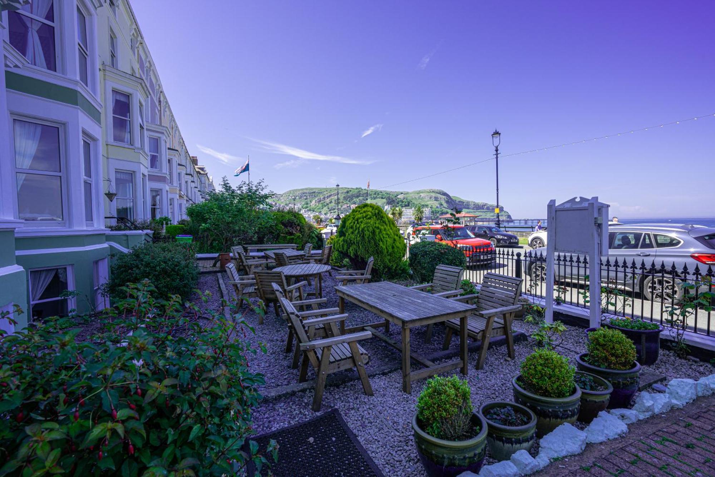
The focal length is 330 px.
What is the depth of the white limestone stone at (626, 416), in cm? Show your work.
Edges: (609, 412), (639, 419)
Real size ≈ 27.0 cm
Apparent size = √((639 - 609)² + (419 - 412)²) = 31 px
Depth = focal length × real size / apparent size = 330 × 27.0 / 31 = 287.4 cm
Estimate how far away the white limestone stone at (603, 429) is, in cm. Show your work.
Edges: (584, 429), (627, 429)
Real size ≈ 35.3 cm
Apparent size = 627 - 584 = 43 px
Depth = focal length × real size / apparent size = 330 × 35.3 / 43 = 270.9 cm
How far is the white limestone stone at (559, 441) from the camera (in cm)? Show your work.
Edges: (539, 444), (586, 435)
Real size ≈ 36.0 cm
Apparent size = √((586 - 539)² + (444 - 435)²) = 48 px
Depth = focal length × real size / apparent size = 330 × 36.0 / 48 = 247.5 cm
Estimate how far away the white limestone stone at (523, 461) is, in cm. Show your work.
Edges: (516, 451), (532, 472)
Real size ≈ 18.2 cm
Apparent size = √((532 - 516)² + (472 - 451)²) = 26 px
Depth = focal length × real size / apparent size = 330 × 18.2 / 26 = 231.0 cm
